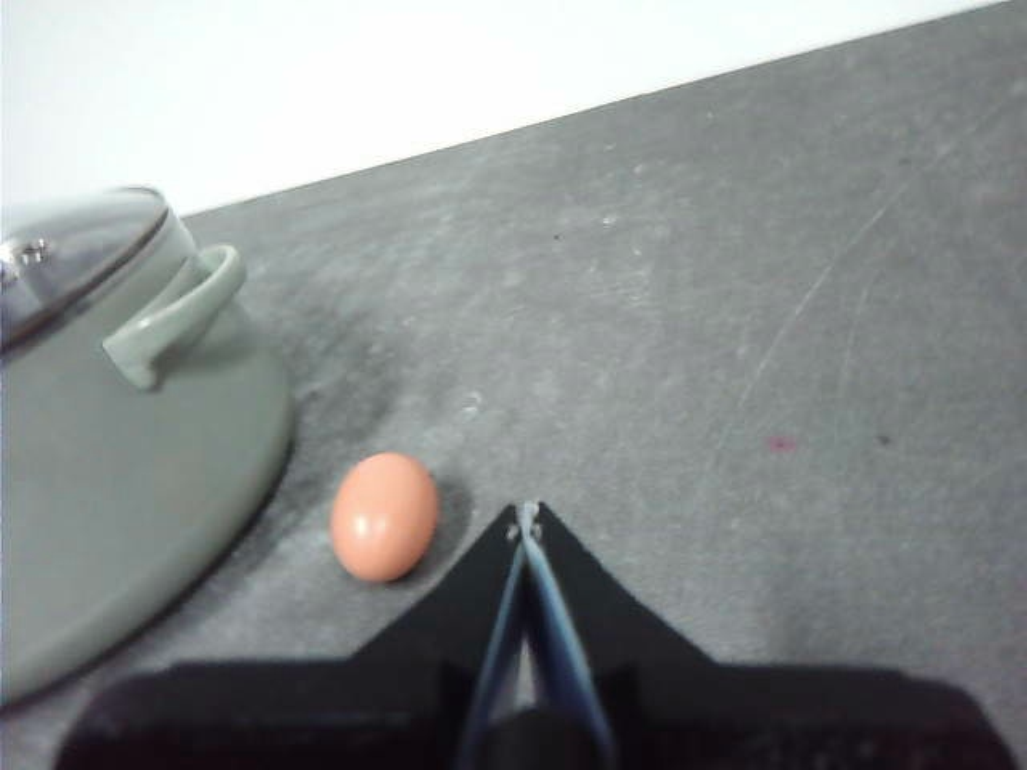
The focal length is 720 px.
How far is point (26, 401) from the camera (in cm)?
25.5
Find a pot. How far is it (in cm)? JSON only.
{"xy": [113, 482], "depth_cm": 27.9}
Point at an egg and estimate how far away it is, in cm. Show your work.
Location: (382, 515)
Opposite edges: (371, 582), (397, 453)
Span in the image = sqrt((397 - 371)^2 + (582 - 453)^2) = 132 px
True span: about 5.5 cm
Distance from the camera = focal length * true span / span in the image = 720 * 5.5 / 132 = 30.0 cm
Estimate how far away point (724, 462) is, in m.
0.294
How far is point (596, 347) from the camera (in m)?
0.389
